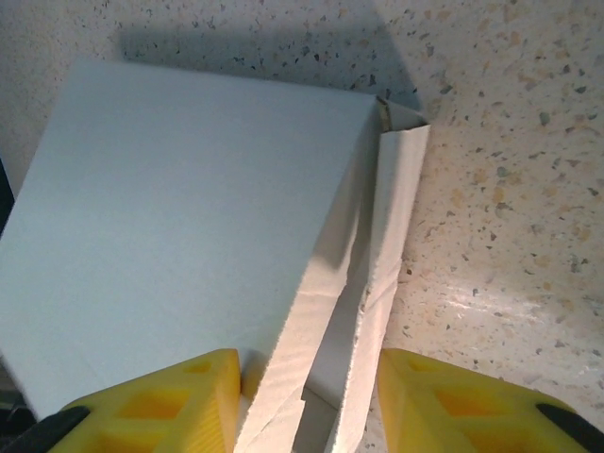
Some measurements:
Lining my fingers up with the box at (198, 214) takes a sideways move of 1.4 in to the left.
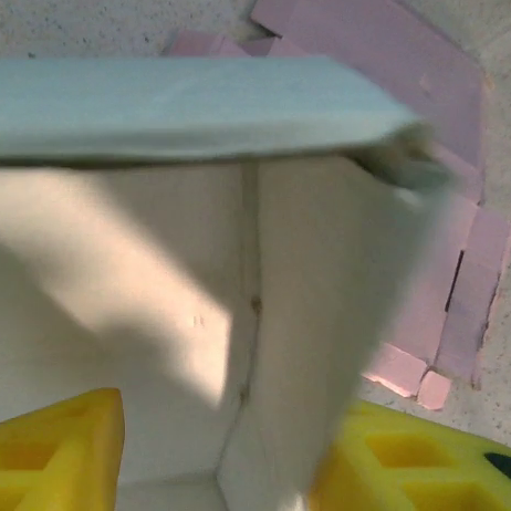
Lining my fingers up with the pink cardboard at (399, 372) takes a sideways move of 5.1 in to the right.
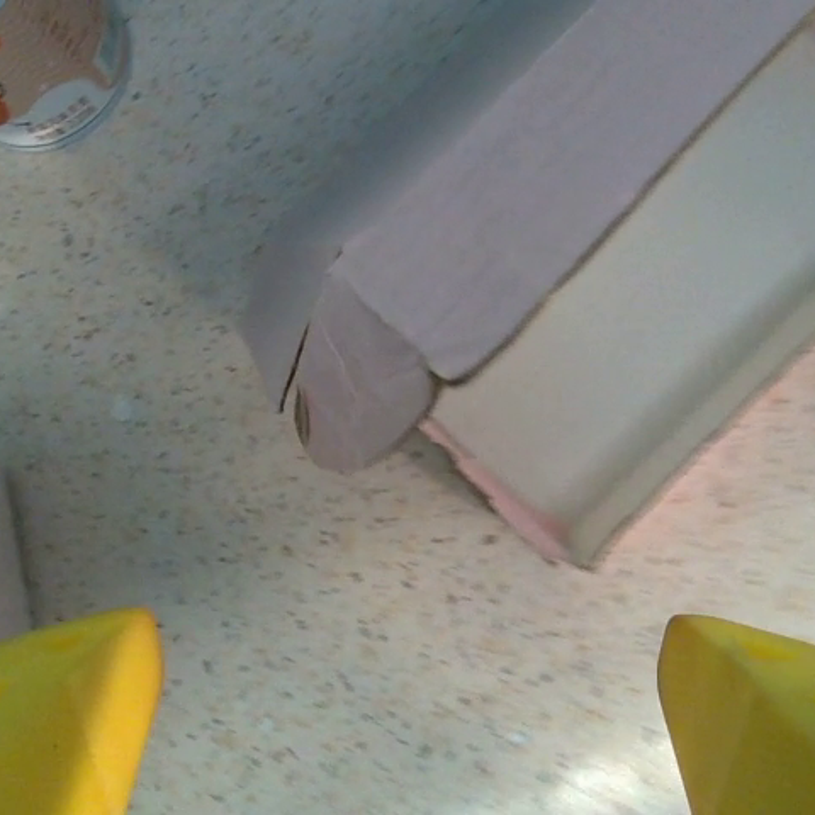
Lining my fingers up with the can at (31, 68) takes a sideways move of 5.0 in to the left.
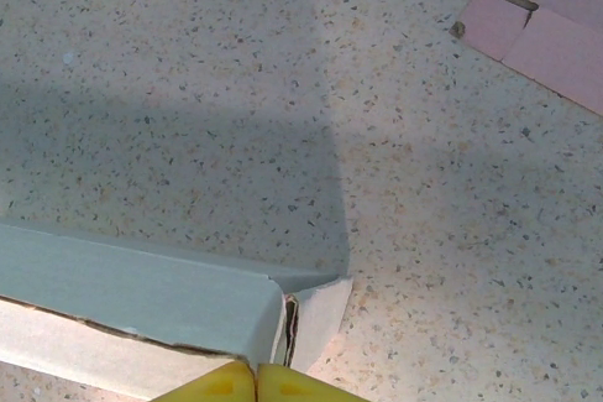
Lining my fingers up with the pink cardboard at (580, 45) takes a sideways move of 5.6 in to the right.
